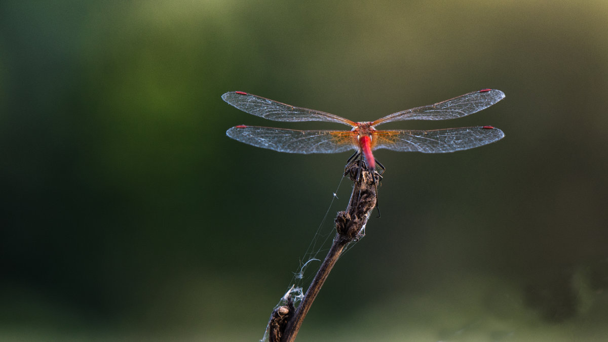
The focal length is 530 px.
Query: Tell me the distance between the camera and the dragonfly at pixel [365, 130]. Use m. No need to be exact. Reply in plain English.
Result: Around 0.11 m.
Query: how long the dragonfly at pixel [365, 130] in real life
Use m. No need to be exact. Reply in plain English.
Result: Probably 0.06 m.
